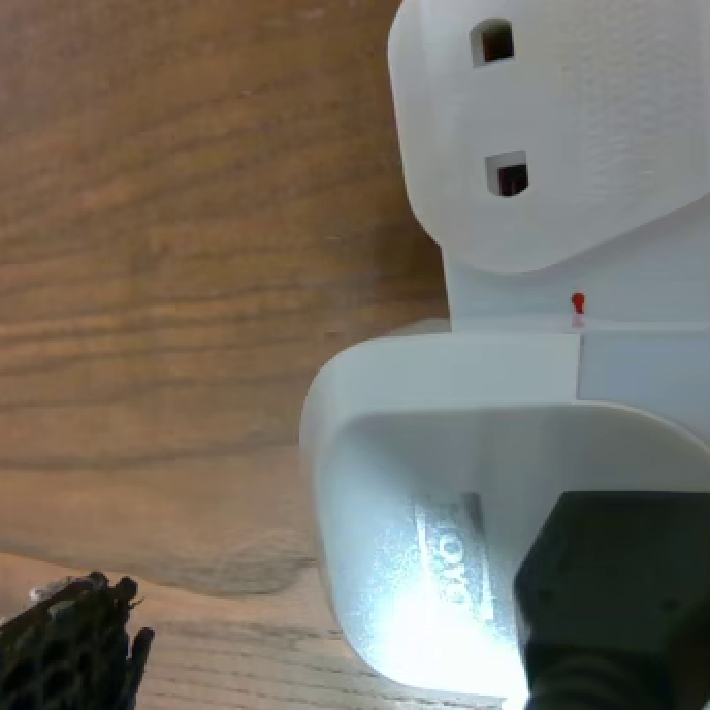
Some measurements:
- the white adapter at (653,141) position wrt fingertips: right: 2.9 cm, up: 6.2 cm, forward: 2.2 cm
